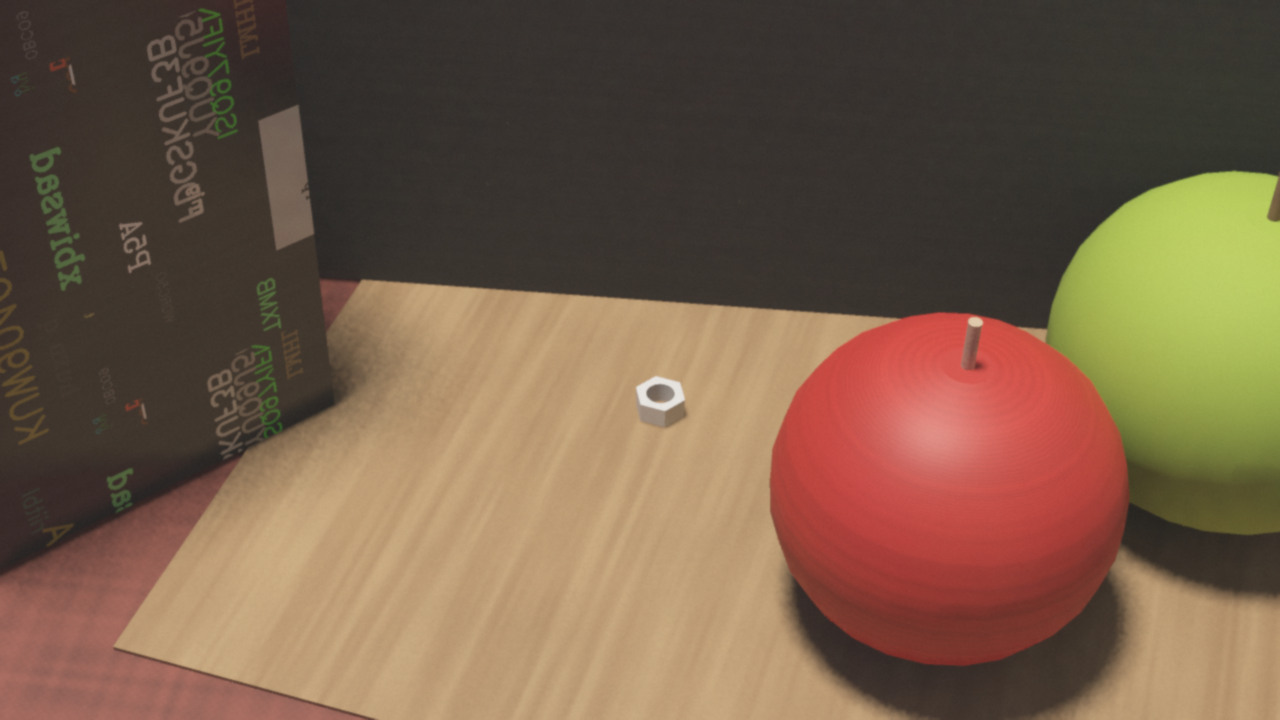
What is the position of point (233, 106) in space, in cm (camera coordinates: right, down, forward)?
(-7.5, -4.7, 35.2)

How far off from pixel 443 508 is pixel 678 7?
11.4 cm

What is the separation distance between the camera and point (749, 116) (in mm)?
406

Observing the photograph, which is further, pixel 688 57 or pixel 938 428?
pixel 688 57

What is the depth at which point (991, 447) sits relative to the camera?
1.067 ft

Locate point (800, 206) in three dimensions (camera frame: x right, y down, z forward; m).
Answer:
(0.035, -0.034, 0.421)

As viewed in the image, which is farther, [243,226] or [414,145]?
[414,145]

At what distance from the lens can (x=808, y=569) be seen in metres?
0.343

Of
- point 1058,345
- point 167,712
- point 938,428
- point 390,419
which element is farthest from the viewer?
point 390,419

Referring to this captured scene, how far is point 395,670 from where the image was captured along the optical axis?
0.360 m

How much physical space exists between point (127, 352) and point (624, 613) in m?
0.109

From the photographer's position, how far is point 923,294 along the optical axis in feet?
1.423

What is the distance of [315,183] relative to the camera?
429 mm

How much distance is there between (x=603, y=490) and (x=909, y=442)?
0.089m

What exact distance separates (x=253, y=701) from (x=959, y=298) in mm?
182

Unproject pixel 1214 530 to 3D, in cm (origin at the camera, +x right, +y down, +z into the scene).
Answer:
(11.2, 3.3, 37.2)

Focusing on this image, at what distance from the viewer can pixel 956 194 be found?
1.360 feet

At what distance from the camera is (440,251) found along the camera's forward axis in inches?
17.27

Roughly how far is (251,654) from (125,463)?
1.98 inches

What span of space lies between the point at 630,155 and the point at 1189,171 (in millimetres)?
120

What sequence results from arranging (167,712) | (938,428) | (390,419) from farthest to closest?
(390,419)
(167,712)
(938,428)

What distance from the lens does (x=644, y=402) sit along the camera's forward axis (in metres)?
0.409
